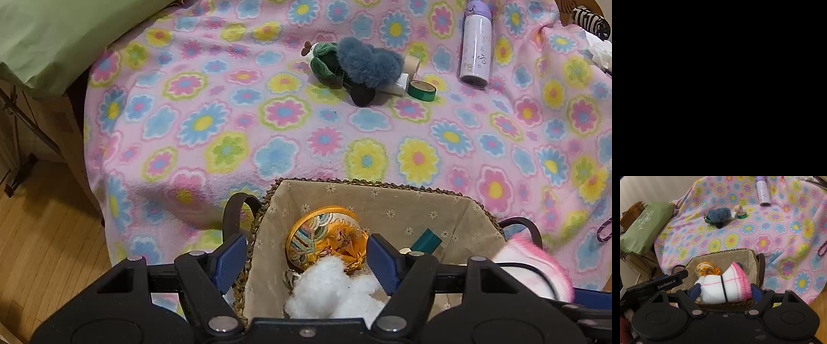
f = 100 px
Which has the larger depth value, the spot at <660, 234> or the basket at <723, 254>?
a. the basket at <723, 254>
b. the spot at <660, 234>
b
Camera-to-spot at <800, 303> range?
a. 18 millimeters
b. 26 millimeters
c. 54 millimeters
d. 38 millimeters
c
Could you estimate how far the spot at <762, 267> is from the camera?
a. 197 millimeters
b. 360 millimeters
a
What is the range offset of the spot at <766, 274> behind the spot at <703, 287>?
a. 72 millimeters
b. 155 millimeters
b
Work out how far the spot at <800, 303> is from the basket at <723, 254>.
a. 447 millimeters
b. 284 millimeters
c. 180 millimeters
b
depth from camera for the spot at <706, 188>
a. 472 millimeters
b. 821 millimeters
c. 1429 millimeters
a
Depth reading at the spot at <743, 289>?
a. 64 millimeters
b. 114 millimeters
b
